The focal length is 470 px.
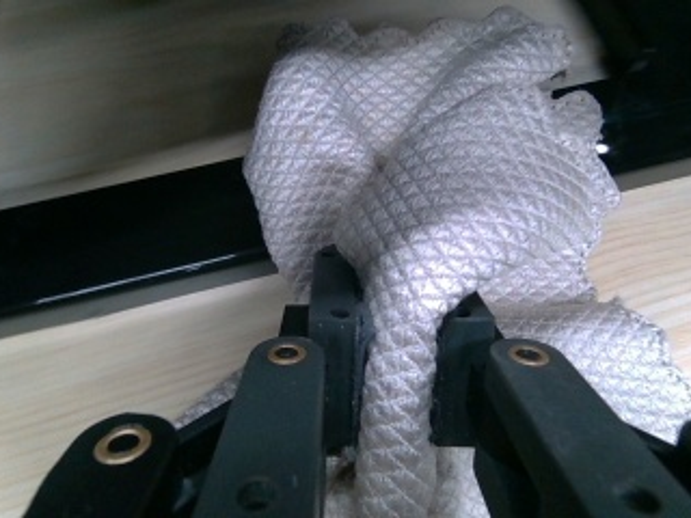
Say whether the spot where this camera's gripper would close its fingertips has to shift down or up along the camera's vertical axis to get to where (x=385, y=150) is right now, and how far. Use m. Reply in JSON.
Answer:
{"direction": "up", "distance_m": 0.030}

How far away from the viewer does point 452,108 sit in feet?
0.300

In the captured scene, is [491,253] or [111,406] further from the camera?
[111,406]

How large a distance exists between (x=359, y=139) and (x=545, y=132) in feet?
0.117

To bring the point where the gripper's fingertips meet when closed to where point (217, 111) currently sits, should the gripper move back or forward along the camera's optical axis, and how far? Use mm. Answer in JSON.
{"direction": "forward", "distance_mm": 24}

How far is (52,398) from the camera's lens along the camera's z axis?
0.354ft

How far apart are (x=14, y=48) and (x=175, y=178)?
0.077 m

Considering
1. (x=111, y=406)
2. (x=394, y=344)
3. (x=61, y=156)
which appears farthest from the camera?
(x=61, y=156)

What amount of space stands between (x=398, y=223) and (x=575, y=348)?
0.041m

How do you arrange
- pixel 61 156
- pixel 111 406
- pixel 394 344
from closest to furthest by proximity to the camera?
pixel 394 344 < pixel 111 406 < pixel 61 156

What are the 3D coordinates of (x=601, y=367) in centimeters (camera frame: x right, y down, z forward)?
(4.6, 2.0, 8.5)

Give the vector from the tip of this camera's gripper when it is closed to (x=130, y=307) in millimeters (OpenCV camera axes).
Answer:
(-62, 5, 2)

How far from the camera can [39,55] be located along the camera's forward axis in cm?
14.5

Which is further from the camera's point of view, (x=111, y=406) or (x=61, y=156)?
(x=61, y=156)

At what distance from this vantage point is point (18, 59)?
0.145 meters

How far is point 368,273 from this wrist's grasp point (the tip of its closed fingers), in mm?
36

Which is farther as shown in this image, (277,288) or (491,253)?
(277,288)

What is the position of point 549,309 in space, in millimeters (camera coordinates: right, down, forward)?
(40, 10, 92)

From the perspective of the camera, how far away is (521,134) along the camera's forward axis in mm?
88

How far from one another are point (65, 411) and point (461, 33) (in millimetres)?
125

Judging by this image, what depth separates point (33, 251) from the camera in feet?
0.389

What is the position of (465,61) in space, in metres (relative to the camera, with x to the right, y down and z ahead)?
(0.025, -0.042, 0.100)

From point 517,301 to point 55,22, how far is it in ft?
0.539

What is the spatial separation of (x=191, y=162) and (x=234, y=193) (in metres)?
0.018

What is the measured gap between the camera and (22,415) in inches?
4.19

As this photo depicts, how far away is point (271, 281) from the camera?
4.69 inches

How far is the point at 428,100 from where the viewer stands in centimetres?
9.6
